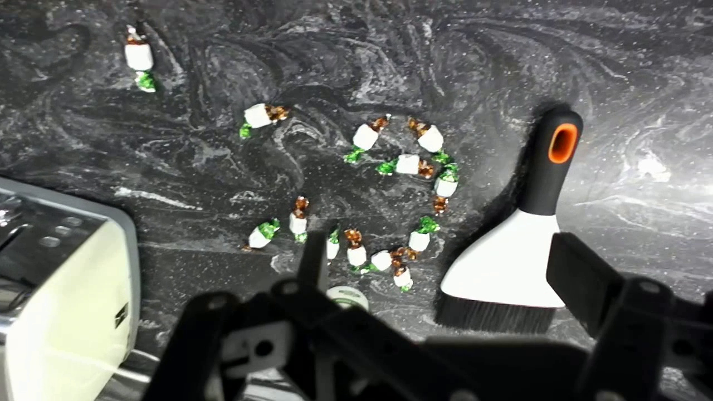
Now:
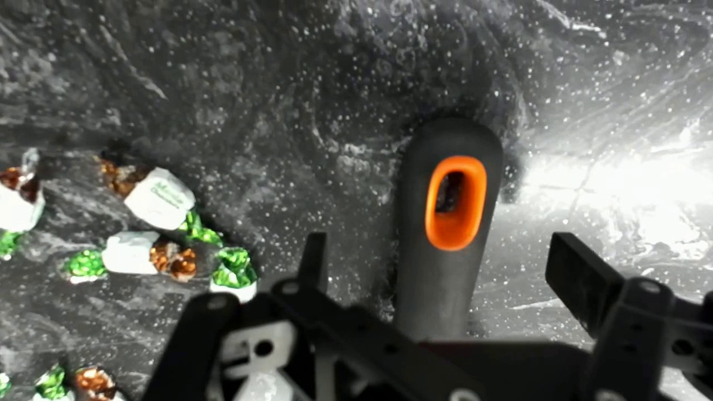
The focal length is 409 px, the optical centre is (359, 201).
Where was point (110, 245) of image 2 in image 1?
[401, 159]
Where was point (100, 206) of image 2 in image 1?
[396, 141]
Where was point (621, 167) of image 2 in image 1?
[631, 134]
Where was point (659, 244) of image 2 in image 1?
[647, 173]
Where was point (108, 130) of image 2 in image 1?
[414, 107]
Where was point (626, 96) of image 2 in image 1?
[634, 103]
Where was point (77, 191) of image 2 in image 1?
[389, 134]
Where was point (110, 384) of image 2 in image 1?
[359, 239]
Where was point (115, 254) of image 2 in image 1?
[402, 163]
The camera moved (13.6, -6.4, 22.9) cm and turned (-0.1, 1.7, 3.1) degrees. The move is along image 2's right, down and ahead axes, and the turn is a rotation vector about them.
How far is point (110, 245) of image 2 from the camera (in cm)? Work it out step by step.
Same point in image 1: (401, 159)
Lens distortion: small
With the camera's turn undone = (401, 159) rotated by (0.1, -1.7, -3.1) degrees = (386, 157)
Disparity in x = 386 - 110 = 276 px
Pixels from centre = 386 - 359 = 27 px
Depth = (focal length × move right - pixels from centre × move ahead) / disparity = (409 × 13.6 - 27 × 22.9) / 276 = (5562.4 - 618.3) / 276 = 4944.1 / 276 = 17.9 cm
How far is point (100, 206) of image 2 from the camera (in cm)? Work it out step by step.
Same point in image 1: (396, 141)
Lens distortion: small
With the camera's turn undone = (396, 141) rotated by (0.1, -1.7, -3.1) degrees = (380, 139)
Disparity in x = 380 - 100 = 280 px
Pixels from centre = 380 - 359 = 21 px
Depth = (focal length × move right - pixels from centre × move ahead) / disparity = (409 × 13.6 - 21 × 22.9) / 280 = (5562.4 - 480.9) / 280 = 5081.5 / 280 = 18.1 cm
